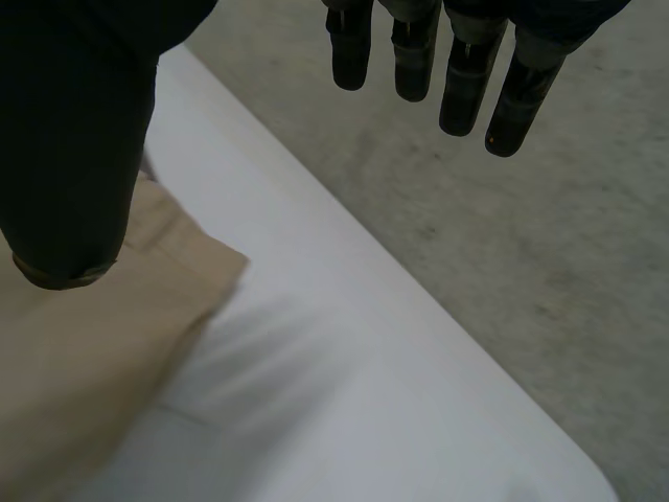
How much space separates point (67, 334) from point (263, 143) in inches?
20.61

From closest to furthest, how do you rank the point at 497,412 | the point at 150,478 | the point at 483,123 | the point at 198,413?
the point at 150,478 → the point at 198,413 → the point at 497,412 → the point at 483,123

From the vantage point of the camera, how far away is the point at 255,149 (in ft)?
2.112

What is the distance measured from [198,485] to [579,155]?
0.598 metres

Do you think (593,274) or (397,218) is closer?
(593,274)

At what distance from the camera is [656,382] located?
0.555 m

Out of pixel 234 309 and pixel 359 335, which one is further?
pixel 359 335

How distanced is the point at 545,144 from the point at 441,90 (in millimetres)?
173

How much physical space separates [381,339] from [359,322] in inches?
1.22

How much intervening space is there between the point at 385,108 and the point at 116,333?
1.831 feet

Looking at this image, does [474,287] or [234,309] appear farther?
[474,287]

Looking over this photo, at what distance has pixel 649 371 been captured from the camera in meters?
0.557

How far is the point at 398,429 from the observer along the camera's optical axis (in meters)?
0.350

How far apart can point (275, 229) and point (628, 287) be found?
0.483 metres

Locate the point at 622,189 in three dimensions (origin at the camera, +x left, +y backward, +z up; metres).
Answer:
(-0.391, -0.547, 0.078)

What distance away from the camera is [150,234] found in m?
0.323

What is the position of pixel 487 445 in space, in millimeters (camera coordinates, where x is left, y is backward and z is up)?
(-164, -428, -206)

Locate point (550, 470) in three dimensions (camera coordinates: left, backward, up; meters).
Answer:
(-0.259, -0.481, -0.263)

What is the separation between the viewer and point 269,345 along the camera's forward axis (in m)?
0.324

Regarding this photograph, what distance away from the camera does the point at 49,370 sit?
205mm

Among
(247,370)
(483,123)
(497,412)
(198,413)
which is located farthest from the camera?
(483,123)

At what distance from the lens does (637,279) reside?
1.810 feet

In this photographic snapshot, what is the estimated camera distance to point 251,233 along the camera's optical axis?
1.422 ft
